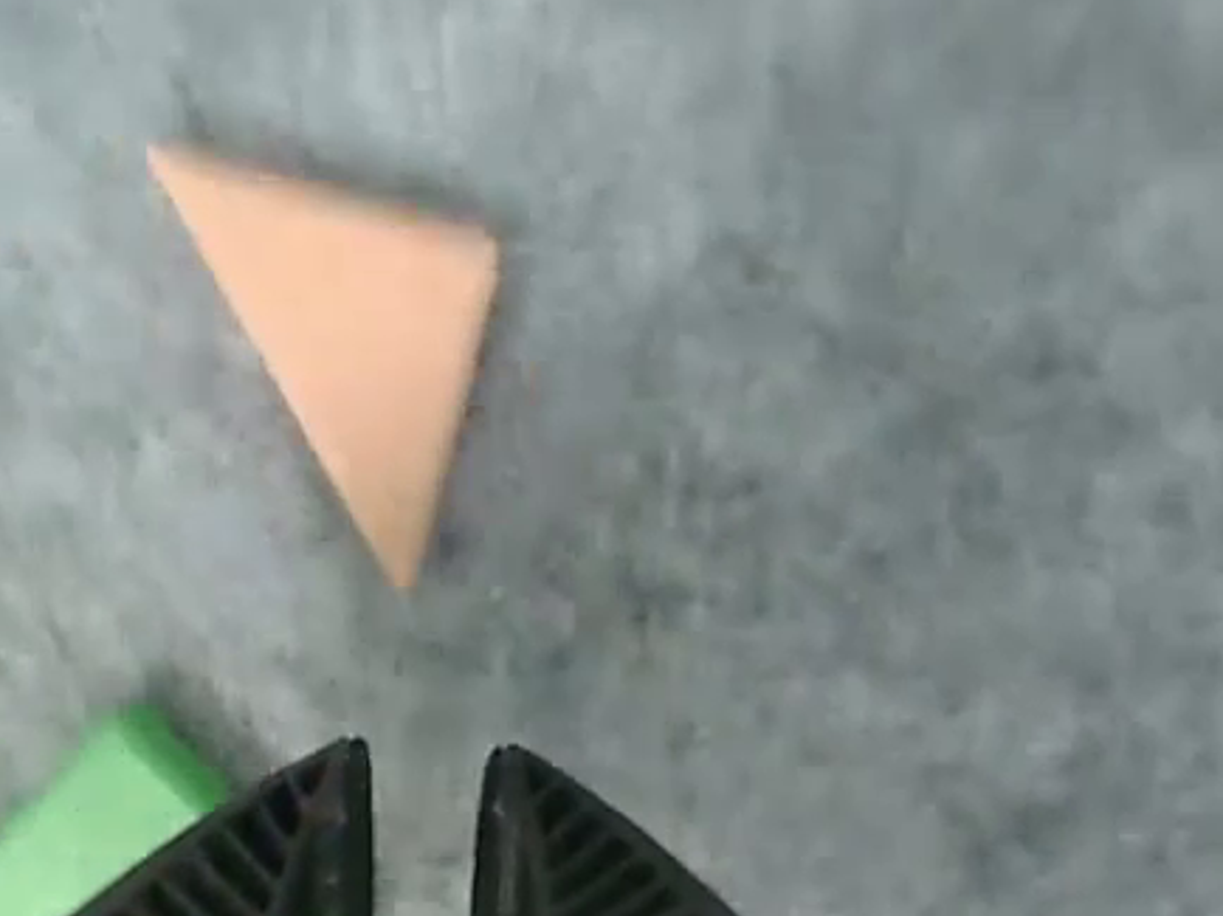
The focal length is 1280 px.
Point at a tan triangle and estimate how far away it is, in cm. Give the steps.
Location: (350, 319)
Endpoints: (268, 373), (498, 240)
Size in pixels = √((498 − 268)² + (373 − 240)²) = 266 px
True size ≈ 2.6 cm
Distance from the camera = focal length × true size / size in pixels = 1280 × 2.6 / 266 = 12.5 cm
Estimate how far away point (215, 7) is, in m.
0.126
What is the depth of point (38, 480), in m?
0.134
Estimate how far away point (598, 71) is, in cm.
12.5
